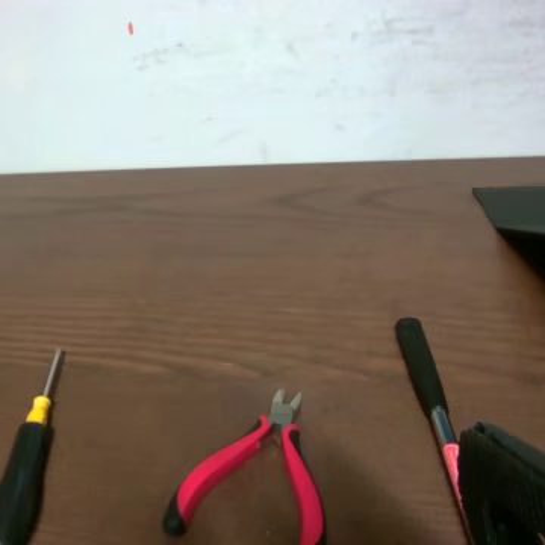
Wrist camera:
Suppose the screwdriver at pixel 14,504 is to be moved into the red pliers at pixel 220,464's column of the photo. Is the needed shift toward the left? no
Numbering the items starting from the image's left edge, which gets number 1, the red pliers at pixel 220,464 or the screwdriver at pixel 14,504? the screwdriver
